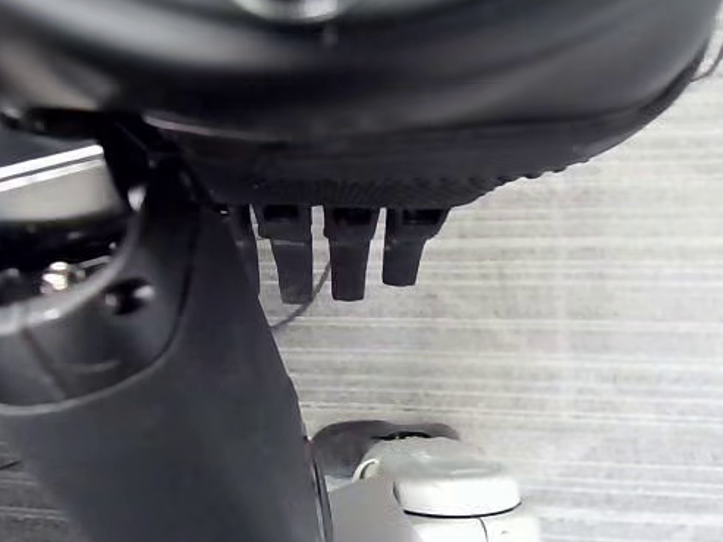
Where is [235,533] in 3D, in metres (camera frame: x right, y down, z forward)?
(-0.021, 0.044, 0.074)

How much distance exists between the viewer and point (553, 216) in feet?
2.076

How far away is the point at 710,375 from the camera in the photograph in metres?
0.586

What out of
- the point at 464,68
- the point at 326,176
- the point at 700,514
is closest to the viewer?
the point at 464,68

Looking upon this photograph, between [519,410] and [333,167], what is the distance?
2.033ft

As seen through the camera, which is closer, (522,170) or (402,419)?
(522,170)

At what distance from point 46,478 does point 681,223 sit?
28.67 inches

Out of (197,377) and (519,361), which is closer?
(197,377)

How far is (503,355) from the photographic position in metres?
0.623

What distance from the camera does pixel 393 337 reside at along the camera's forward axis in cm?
64.9

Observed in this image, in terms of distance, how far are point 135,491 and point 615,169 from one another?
0.704 m

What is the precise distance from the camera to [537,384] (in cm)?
61.2

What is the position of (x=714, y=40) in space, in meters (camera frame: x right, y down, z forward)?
(0.491, -0.322, 0.634)

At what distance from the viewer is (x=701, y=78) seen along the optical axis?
2.065ft

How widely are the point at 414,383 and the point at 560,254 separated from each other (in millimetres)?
271

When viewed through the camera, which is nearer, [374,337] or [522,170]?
[522,170]

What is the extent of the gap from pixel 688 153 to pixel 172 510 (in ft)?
2.463

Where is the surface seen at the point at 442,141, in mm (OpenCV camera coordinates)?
(11, -18, 63)

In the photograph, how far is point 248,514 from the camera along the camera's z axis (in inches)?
2.90

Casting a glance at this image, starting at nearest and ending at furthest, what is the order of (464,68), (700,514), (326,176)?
1. (464,68)
2. (326,176)
3. (700,514)

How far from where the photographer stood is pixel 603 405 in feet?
1.963

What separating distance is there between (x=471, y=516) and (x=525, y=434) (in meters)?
0.355

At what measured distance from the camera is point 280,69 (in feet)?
0.160
